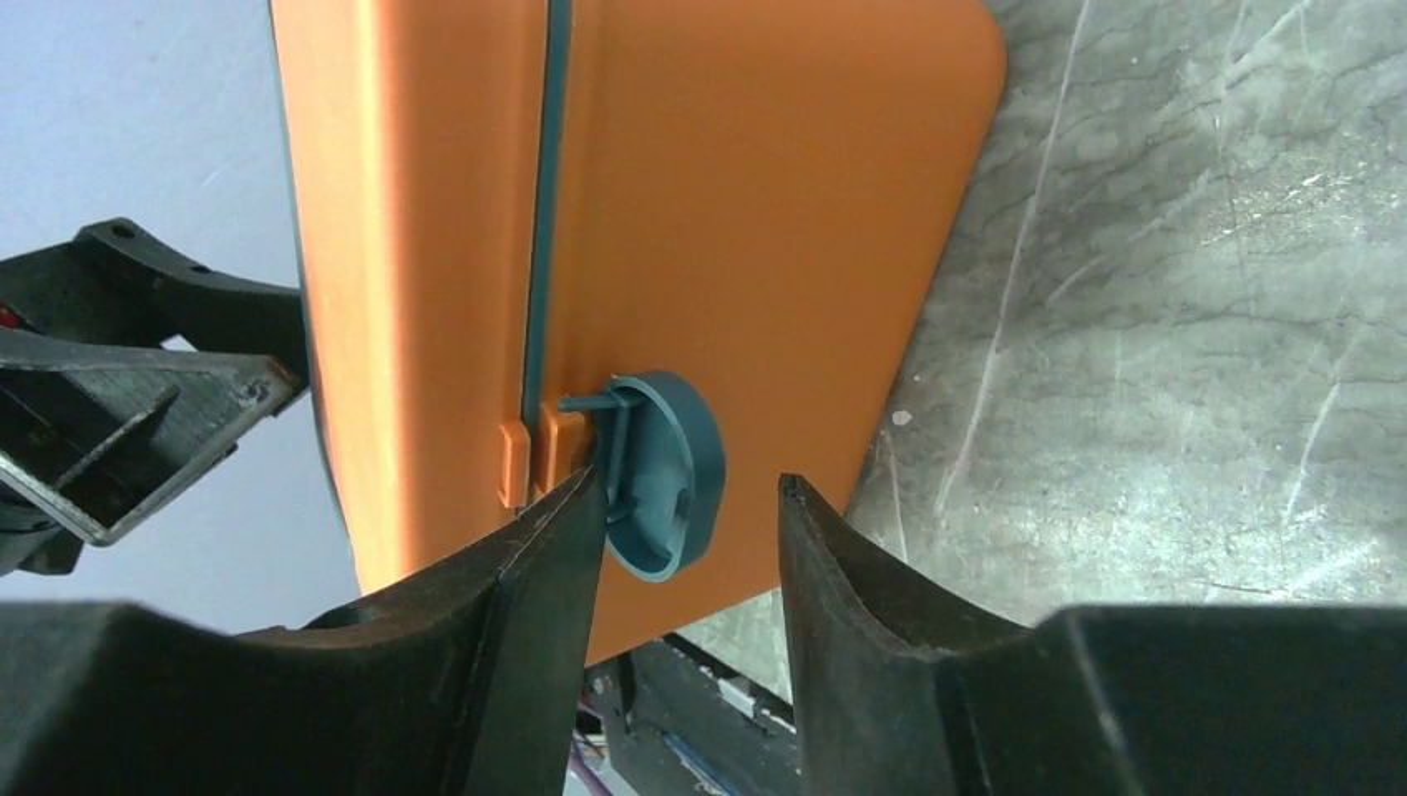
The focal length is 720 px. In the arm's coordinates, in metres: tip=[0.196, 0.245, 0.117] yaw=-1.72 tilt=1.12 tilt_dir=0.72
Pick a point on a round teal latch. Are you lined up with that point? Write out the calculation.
Round teal latch: at (661, 460)
Where the gripper would land, going straight down: (688, 484)
Gap right in the picture ~ -0.003 m
Gap up in the picture ~ 0.006 m
Picture right, in the arm's axes = (cos(yaw), sin(yaw)) = (cos(-1.72), sin(-1.72)) = (-0.149, -0.989)
Picture up, in the arm's axes = (-sin(yaw), cos(yaw)) = (0.989, -0.149)
Move = gap right * picture right + gap up * picture up = -0.003 * (-0.149, -0.989) + 0.006 * (0.989, -0.149) = (0.006, 0.002) m
New position = tip + move = (0.196, 0.245) + (0.006, 0.002) = (0.202, 0.247) m
Distance to move = sqrt(0.006**2 + 0.002**2) = 0.006 m
Lined up (within 0.02 m)? 0.006 < 0.02, so yes
